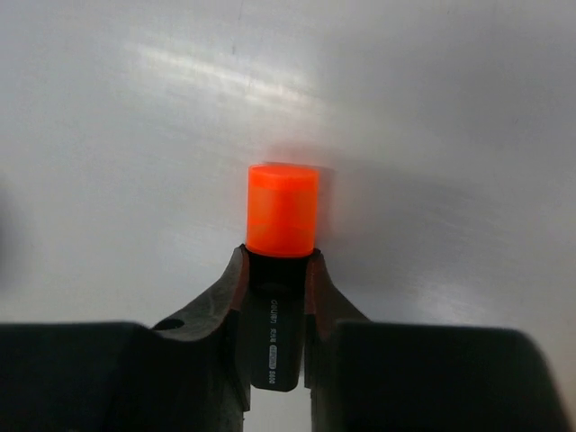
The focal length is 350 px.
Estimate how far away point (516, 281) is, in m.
0.14
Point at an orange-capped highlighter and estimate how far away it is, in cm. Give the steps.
Position in the image: (283, 209)
Endpoints: (246, 209), (317, 211)
Size in the image = sqrt((317 - 246)**2 + (211 - 209)**2) = 71 px
Actual size ~ 2.6 cm
Distance = focal length * actual size / size in the image = 350 * 2.6 / 71 = 12.8 cm
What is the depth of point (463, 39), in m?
0.12
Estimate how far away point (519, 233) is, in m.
0.14
